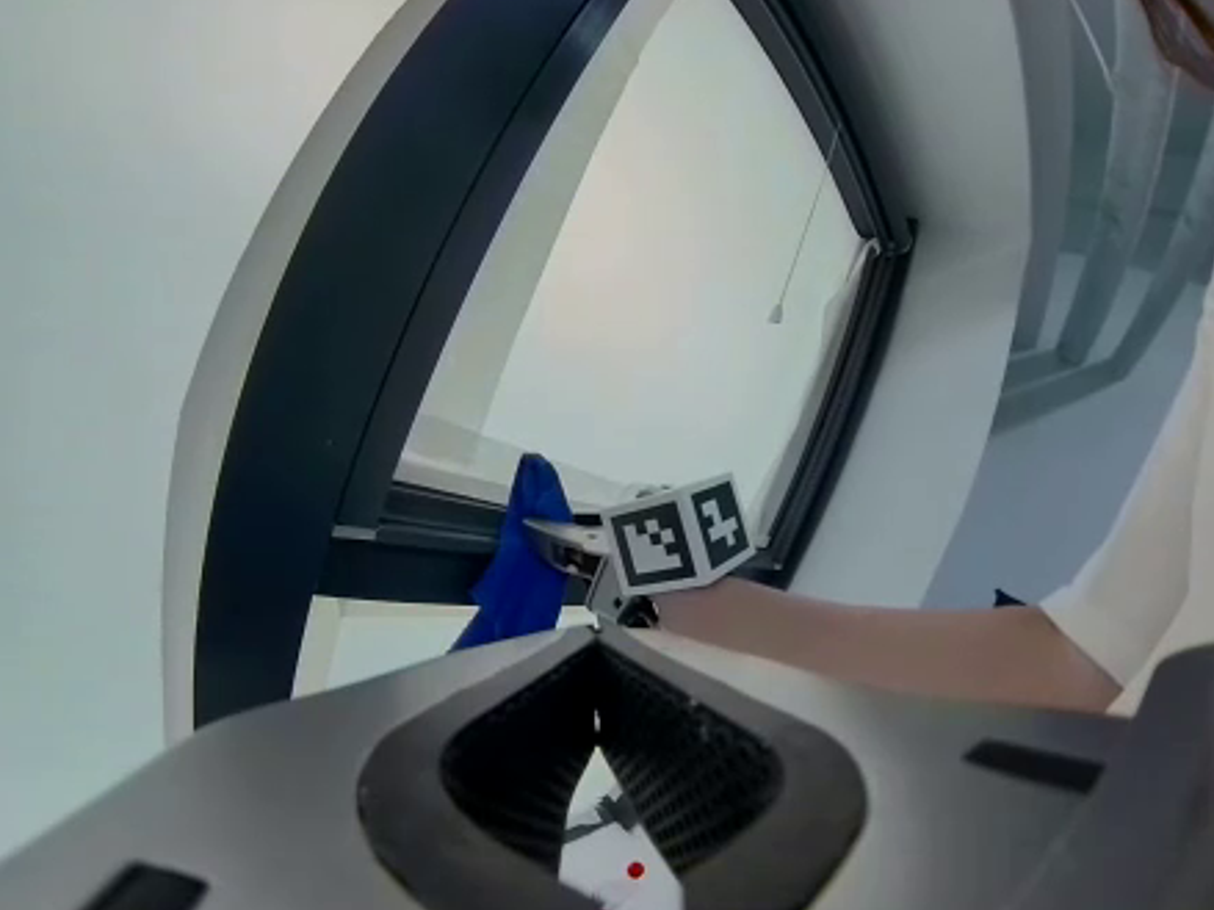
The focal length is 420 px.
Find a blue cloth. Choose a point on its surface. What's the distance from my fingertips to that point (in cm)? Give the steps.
Where the fingertips would meet: at (621, 610), depth ~ 11.0 cm
Blue cloth: at (518, 593), depth ~ 37.1 cm
Ahead = object depth - fingertip depth = 37.1 - 11.0 = 26.1 cm
Right of the fingertips ~ -7.7 cm
Down from the fingertips ~ 11.0 cm
Distance = sqrt(ahead**2 + right**2 + down**2) = sqrt(26.1**2 + (-7.7)**2 + 11.0**2) = 29.4 cm
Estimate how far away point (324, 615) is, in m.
0.350
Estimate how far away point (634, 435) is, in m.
0.556
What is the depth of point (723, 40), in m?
0.456
